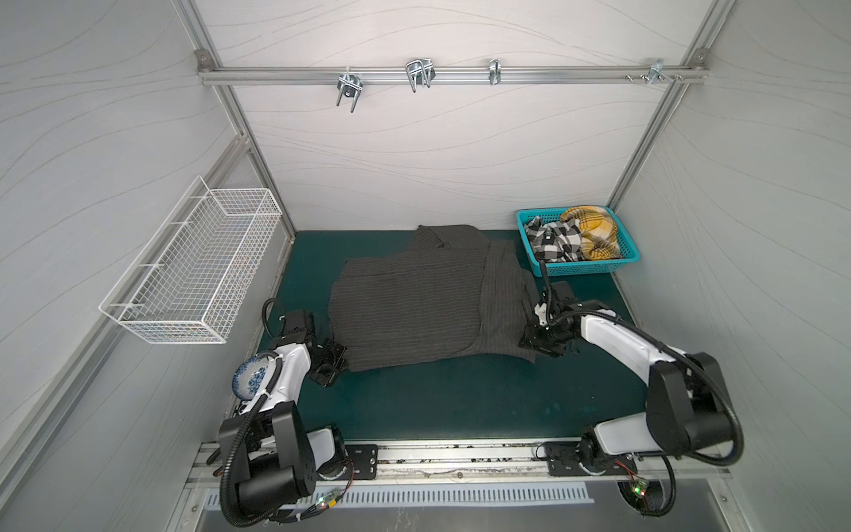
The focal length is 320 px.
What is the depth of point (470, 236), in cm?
124.6
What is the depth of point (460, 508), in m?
0.705
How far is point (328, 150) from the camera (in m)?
1.021
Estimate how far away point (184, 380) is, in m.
0.719
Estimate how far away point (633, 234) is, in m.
1.089
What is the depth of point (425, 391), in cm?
88.0
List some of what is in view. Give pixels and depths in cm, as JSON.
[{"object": "teal plastic basket", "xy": [559, 241], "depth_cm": 108.6}, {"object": "black white plaid shirt", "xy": [559, 242], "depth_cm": 108.6}, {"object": "white slotted cable duct", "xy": [444, 494], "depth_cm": 71.7}, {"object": "yellow plaid shirt", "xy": [600, 240], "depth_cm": 108.8}, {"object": "white wire basket", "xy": [191, 283], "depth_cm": 69.7}, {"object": "aluminium base rail", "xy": [425, 463], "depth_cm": 76.2}]
